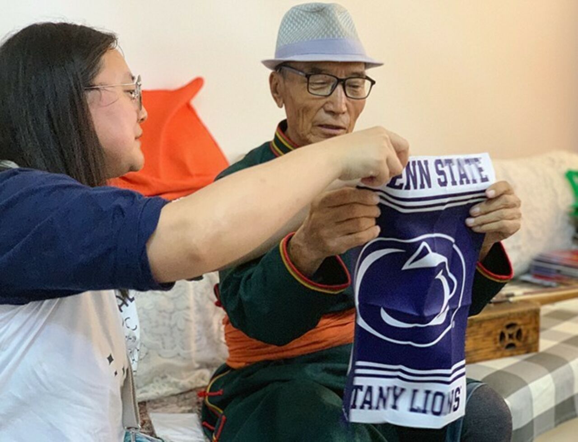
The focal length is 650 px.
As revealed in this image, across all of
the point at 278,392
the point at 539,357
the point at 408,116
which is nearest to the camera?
the point at 278,392

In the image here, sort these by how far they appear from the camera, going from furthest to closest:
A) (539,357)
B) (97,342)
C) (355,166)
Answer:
(539,357), (97,342), (355,166)

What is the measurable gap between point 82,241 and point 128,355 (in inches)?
19.8

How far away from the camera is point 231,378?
131cm

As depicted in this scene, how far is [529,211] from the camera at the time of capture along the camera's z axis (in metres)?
2.70

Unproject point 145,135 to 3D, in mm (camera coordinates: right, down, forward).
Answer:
(-402, -240, 1825)

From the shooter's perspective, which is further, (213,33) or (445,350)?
(213,33)

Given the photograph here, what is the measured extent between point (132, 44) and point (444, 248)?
1252 millimetres

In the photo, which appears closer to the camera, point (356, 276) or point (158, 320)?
point (356, 276)

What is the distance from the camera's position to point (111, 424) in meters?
0.97

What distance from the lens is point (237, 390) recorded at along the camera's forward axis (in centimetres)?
126

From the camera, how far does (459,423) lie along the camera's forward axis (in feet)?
3.69

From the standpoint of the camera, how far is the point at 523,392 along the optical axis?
1.59 meters

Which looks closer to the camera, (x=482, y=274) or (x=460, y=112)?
(x=482, y=274)

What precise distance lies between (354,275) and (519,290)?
1548 mm

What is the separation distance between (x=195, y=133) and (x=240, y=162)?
1.80ft

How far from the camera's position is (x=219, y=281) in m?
1.28

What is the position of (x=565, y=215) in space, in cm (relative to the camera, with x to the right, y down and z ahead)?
(120, -2, 284)

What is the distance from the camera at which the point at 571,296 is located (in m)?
2.35

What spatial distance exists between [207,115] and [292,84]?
0.67m

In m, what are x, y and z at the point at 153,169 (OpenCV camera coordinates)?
(-0.37, -0.14, 1.77)

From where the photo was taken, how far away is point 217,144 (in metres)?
2.01

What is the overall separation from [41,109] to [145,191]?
80 cm
